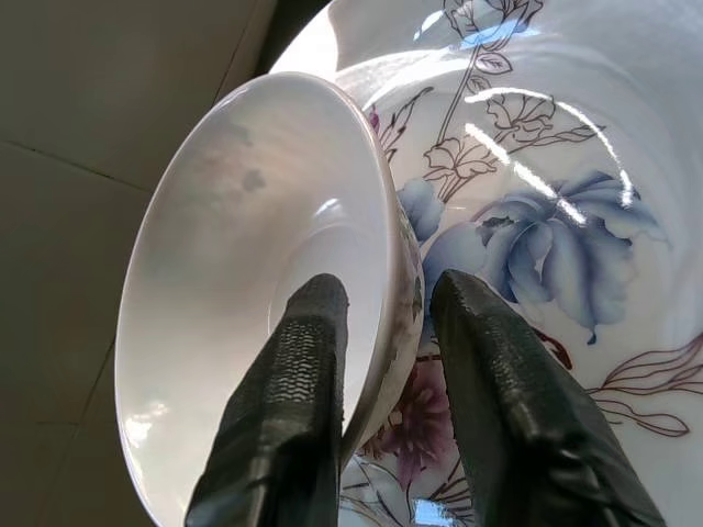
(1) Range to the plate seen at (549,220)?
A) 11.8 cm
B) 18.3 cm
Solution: A)
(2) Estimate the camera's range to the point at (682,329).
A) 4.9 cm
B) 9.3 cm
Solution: B)
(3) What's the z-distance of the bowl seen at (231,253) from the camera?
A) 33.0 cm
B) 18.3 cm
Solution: B)
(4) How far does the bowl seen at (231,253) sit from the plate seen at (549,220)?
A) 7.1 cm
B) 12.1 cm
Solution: B)
